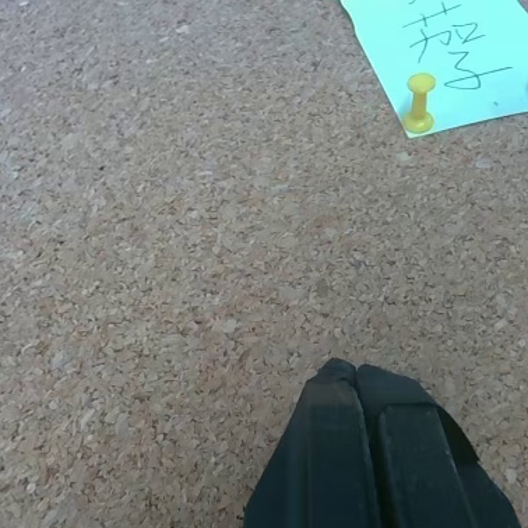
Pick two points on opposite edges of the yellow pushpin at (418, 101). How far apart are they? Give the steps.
True span ~ 1.5 cm
Opposite edges: (416, 133), (421, 73)
Span in the image = sqrt((421 - 416)**2 + (133 - 73)**2) = 60 px
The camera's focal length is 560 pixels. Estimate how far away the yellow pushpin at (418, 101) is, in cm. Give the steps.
Distance from the camera = focal length * true span / span in the image = 560 * 1.5 / 60 = 14.0 cm
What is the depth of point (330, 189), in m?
0.14
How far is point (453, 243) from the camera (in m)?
0.13
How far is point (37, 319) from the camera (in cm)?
12.1
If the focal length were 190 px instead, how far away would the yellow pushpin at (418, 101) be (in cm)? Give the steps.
Distance from the camera = focal length * true span / span in the image = 190 * 1.5 / 60 = 4.8 cm
